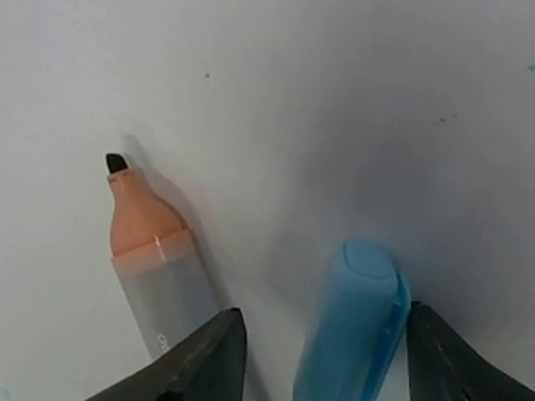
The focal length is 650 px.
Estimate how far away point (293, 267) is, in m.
0.158
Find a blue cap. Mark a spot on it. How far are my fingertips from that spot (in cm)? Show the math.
Where the fingertips would meet: at (325, 320), depth ~ 14.9 cm
Blue cap: at (354, 337), depth ~ 14.2 cm
Forward = object depth - fingertip depth = 14.2 - 14.9 = -0.7 cm
Right of the fingertips ~ 0.6 cm
Down from the fingertips ~ 0.3 cm
Distance = sqrt(forward**2 + right**2 + down**2) = sqrt((-0.7)**2 + 0.6**2 + 0.3**2) = 1.0 cm
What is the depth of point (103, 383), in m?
0.197
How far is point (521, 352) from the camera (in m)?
0.140
